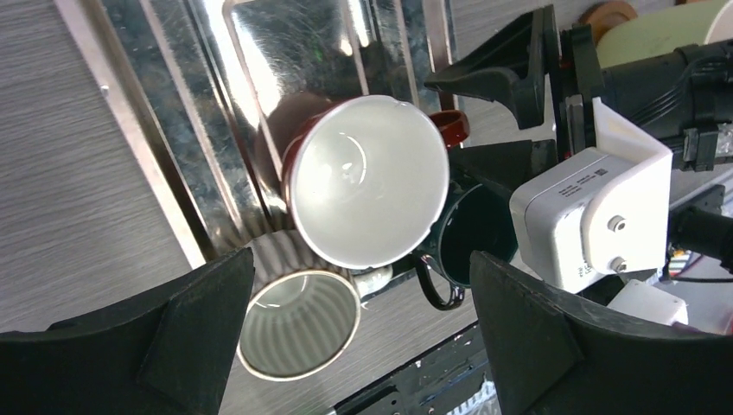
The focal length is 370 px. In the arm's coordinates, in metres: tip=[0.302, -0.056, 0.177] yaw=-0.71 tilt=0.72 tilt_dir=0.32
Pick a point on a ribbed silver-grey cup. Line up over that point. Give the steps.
Ribbed silver-grey cup: pixel (303, 310)
Going straight down, the gripper lands at: (301, 204)
Offset right in the picture ≈ 0.010 m
Offset up in the picture ≈ -0.101 m
Picture right, in the arm's axes = (cos(yaw), sin(yaw)) = (cos(-0.71), sin(-0.71)) = (0.758, -0.652)
Picture up, in the arm's axes = (-sin(yaw), cos(yaw)) = (0.652, 0.758)
Move = offset right × picture right + offset up × picture up = 0.010 × (0.758, -0.652) + (-0.101) × (0.652, 0.758) = (-0.058, -0.083) m
New position = tip + move = (0.302, -0.056) + (-0.058, -0.083) = (0.244, -0.139) m
Length of the move = √((-0.058)² + (-0.083)²) = 0.101 m
Already lined up (within 0.02 m)? 0.101 ≥ 0.02, so no
